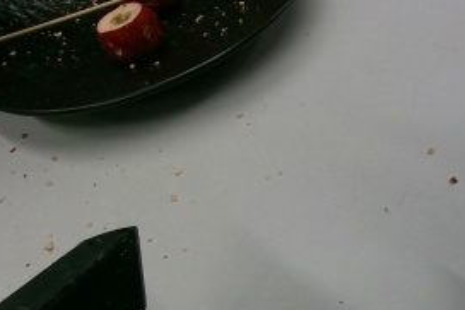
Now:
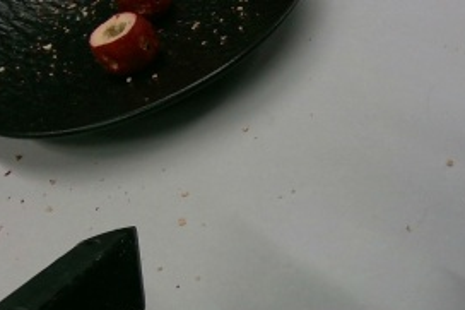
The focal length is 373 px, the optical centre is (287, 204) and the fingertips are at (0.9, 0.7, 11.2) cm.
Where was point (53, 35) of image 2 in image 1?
[64, 23]
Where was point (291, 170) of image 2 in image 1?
[280, 154]
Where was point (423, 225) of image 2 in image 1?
[401, 207]
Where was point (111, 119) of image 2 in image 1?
[112, 99]
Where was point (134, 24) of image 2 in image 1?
[139, 13]
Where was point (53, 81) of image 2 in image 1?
[61, 65]
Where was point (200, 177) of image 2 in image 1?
[194, 158]
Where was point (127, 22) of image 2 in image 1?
[133, 11]
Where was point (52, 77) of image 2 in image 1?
[60, 62]
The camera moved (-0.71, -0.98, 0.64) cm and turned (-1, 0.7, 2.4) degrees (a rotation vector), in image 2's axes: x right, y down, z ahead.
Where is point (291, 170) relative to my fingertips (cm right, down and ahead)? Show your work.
Same point in image 1: (280, 154)
Lens distortion: small
Corrected for the turn = (280, 154) rotated by (1, -0.7, -2.4) degrees = (273, 148)
Parallax in y = 148 − 170 = -22 px
Pixels from centre = 148 − 204 = -56 px
Depth = (focal length × move down − pixels from centre × move ahead) ÷ parallax = (373 × (-0.98) − (-56) × 0.64) ÷ (-22) = (-365.54 − (-35.84)) ÷ (-22) = -329.7 ÷ (-22) = 15.0 cm
Right of the camera = (x − centre x) × depth ÷ focal length = (291 − 287) × 15.0 ÷ 373 = 0.2 cm
Down from the camera = (y − centre y) × depth ÷ focal length = (170 − 204) × 15.0 ÷ 373 = -1.4 cm
Offset = (right, down, depth) − fingertips = (0.2, -1.4, 15.0) − (0.9, 0.7, 11.2) = (-0.7, -2.1, 3.8) cm
If I closed now, would that point be between the fingertips? no
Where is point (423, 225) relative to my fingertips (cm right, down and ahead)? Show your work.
Same point in image 1: (401, 207)
Lens distortion: small
Corrected for the turn = (401, 207) rotated by (1, -0.7, -2.4) degrees = (396, 196)
Parallax in y = 196 − 225 = -29 px
Pixels from centre = 196 − 204 = -8 px
Depth = (focal length × move down − pixels from centre × move ahead) ÷ parallax = (373 × (-0.98) − (-8) × 0.64) ÷ (-29) = (-365.54 − (-5.12)) ÷ (-29) = -360.42 ÷ (-29) = 12.4 cm
Right of the camera = (x − centre x) × depth ÷ focal length = (423 − 287) × 12.4 ÷ 373 = 4.5 cm
Down from the camera = (y − centre y) × depth ÷ focal length = (225 − 204) × 12.4 ÷ 373 = 0.7 cm
Offset = (right, down, depth) − fingertips = (4.5, 0.7, 12.4) − (0.9, 0.7, 11.2) = (3.6, 0.0, 1.2) cm
If I closed now, would that point be between the fingertips? maybe
